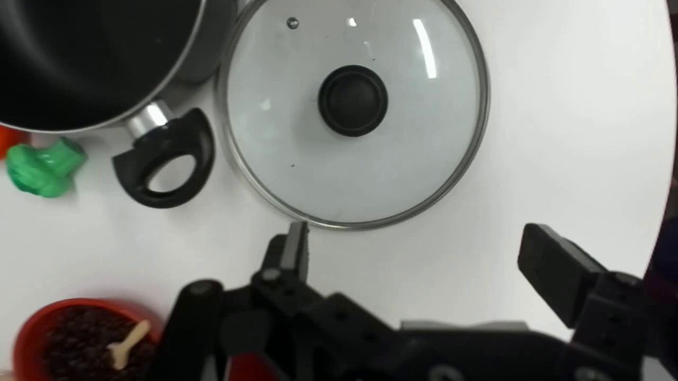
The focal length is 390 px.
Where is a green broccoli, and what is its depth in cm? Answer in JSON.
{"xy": [40, 168], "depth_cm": 34.7}
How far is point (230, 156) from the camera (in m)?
0.38
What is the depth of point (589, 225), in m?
0.38
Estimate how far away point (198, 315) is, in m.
0.10
